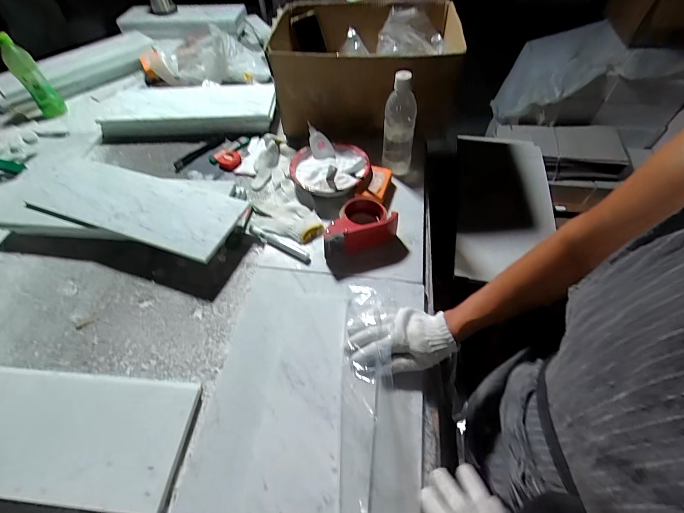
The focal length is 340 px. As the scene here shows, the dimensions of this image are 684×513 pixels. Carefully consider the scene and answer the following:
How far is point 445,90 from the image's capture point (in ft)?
2.485

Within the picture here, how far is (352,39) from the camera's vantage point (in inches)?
32.78

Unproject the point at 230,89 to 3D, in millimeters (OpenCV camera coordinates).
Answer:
(-332, -499, 1016)

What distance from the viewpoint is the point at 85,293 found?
644 millimetres

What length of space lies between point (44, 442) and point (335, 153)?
688mm

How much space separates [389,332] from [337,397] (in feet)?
0.392

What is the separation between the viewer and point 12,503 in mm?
437

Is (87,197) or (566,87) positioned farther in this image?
(566,87)

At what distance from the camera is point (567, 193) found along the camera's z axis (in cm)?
152.4

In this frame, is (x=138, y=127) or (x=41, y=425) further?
(x=138, y=127)

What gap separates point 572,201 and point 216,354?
5.415 feet

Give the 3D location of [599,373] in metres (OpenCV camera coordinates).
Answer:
(0.178, 0.081, 0.236)

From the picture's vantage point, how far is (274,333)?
55.9 cm

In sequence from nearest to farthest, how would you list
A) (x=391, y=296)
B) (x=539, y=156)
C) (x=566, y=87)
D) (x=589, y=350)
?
(x=589, y=350) → (x=391, y=296) → (x=539, y=156) → (x=566, y=87)

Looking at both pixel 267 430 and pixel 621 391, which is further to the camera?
pixel 267 430

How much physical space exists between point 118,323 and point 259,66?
0.911 m

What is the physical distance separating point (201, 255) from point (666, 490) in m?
0.614

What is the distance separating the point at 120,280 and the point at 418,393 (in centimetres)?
58.1

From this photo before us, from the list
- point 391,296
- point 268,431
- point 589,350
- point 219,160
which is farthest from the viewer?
point 219,160

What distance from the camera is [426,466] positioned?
0.448 metres

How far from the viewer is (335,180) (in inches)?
28.64

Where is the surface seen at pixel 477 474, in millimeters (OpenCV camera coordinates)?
(162, 262, 409)

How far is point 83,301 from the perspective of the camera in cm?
63.3
